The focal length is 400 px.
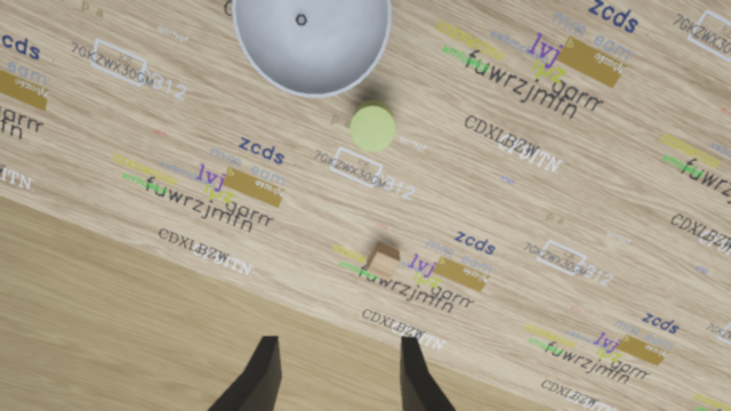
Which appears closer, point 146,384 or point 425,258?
point 425,258

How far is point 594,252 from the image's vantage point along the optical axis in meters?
0.466

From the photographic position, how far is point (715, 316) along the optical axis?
0.492m

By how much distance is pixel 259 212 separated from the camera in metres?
0.459

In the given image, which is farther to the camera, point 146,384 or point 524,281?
point 146,384

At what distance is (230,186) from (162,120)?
9.6 cm

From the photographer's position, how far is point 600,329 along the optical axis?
503 millimetres

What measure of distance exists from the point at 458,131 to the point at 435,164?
42 millimetres

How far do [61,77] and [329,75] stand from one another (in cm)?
27.7

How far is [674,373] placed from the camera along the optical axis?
0.524 metres

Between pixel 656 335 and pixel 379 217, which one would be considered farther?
pixel 656 335

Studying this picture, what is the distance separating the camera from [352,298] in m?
0.496

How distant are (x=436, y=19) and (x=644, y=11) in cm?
19.3

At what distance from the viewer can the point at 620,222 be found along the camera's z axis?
452 millimetres

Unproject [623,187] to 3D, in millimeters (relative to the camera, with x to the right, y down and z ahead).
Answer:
(279, -19, 437)

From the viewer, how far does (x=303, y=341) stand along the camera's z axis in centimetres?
133.9

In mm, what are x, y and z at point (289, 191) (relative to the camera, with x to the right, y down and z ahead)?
(-84, -16, 449)
